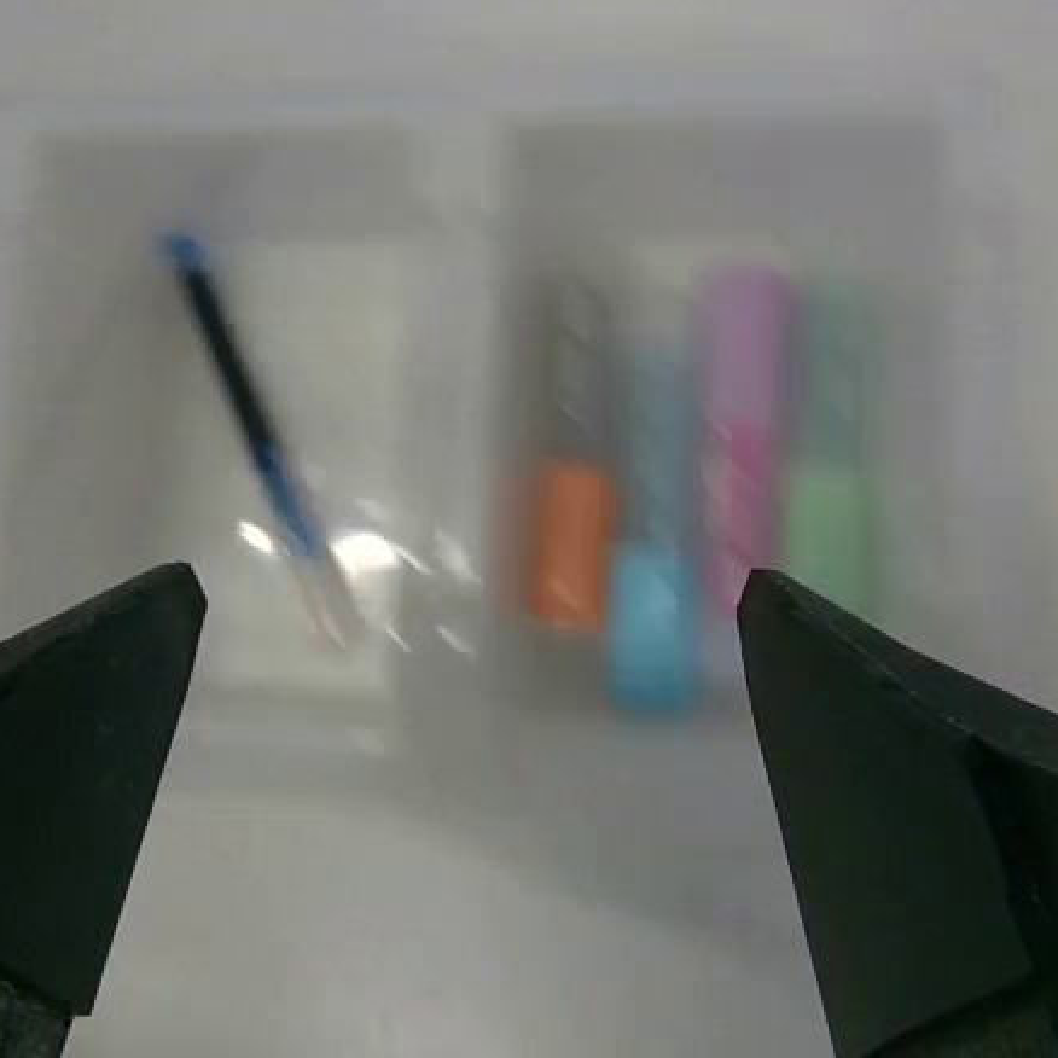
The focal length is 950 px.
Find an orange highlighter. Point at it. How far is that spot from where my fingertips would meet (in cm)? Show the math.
Where the fingertips would meet: pixel (464, 593), depth ≈ 14.9 cm
Orange highlighter: pixel (573, 491), depth ≈ 26.6 cm
Forward = object depth − fingertip depth = 26.6 − 14.9 = 11.7 cm
Right of the fingertips ≈ 2.6 cm
Down from the fingertips ≈ -1.3 cm
Straight-line distance = √(forward² + right² + down²) = √(11.7² + 2.6² + (-1.3)²) = 12.1 cm
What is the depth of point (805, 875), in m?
0.12
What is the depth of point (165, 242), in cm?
28.3
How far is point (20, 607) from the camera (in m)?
0.23
